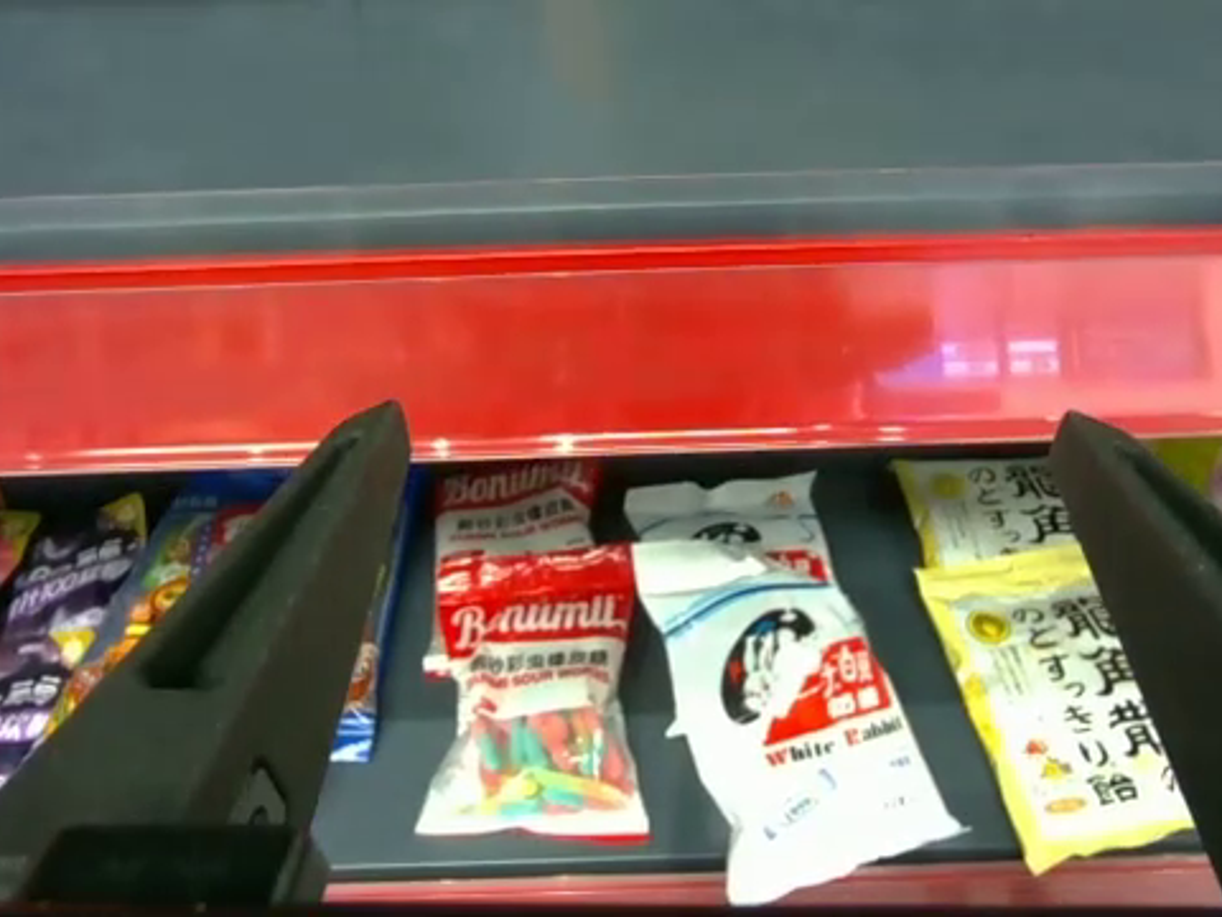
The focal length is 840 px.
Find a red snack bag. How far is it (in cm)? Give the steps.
Location: (535, 775)
Edge pixels: (533, 556), (533, 831)
Apparent size = 831 - 556 = 275 px
Real size ≈ 16.2 cm
Distance = focal length * real size / apparent size = 840 * 16.2 / 275 = 49.5 cm
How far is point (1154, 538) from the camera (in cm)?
10.1
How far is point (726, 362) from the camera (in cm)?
15.5
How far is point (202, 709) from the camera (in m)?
0.075
